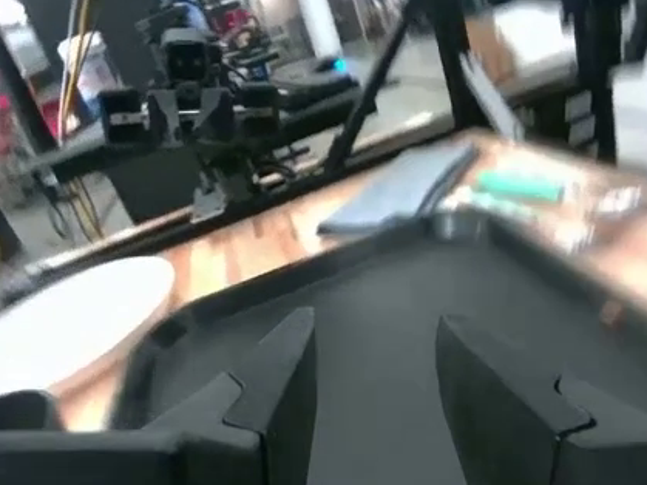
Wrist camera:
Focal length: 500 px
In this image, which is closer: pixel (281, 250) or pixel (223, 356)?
Pixel (223, 356).
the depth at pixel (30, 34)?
Roughly 224.4 centimetres.
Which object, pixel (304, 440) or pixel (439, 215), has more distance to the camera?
Pixel (439, 215).
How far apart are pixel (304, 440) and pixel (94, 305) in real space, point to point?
Roughly 60.2 centimetres.
